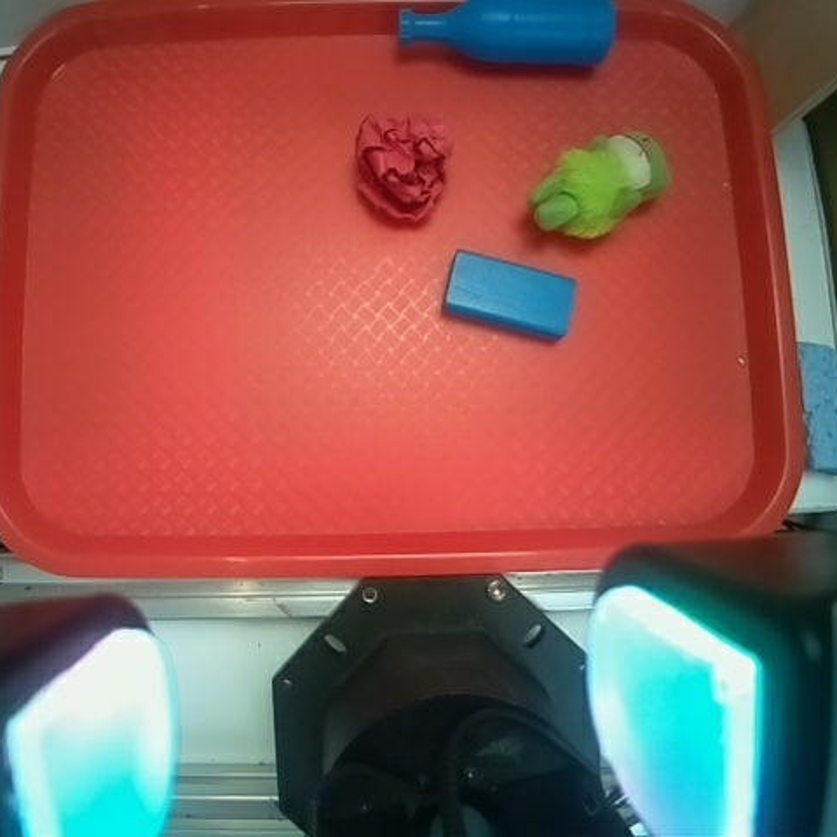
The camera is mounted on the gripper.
The estimate for the length of the blue block @ (511, 293) is 6.3 cm.
The actual distance between the green animal @ (602, 183) and the blue bottle @ (511, 28) is close to 9.8 cm.
The span of the green animal @ (602, 183) from edge to edge is 4.3 cm.
To grasp the blue block @ (511, 293), the gripper must open about 3.3 cm.
The width across the crumpled red cloth @ (401, 166) works out to 4.5 cm.
